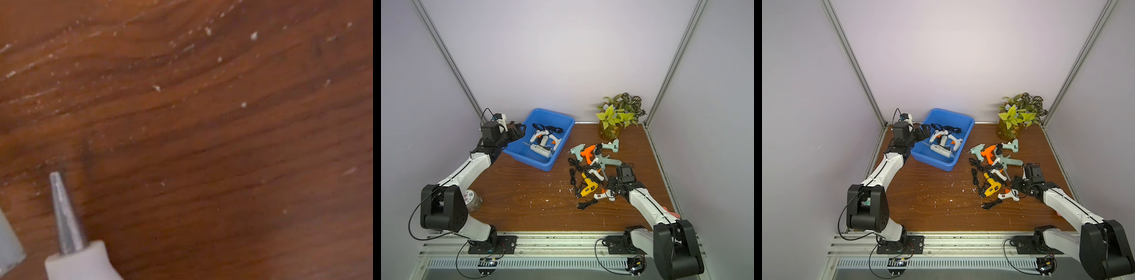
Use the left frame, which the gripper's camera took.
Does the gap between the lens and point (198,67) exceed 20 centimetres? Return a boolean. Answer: False
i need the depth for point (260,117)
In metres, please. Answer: Point (260,117) has a depth from the camera of 0.129 metres.
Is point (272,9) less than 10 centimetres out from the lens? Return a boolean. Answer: False
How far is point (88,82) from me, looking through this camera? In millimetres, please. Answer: In this image, the depth of point (88,82) is roughly 129 millimetres.
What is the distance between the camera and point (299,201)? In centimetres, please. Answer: The distance between the lens and point (299,201) is 12.7 centimetres.
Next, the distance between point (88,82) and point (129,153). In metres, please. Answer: Point (88,82) and point (129,153) are 0.028 metres apart.
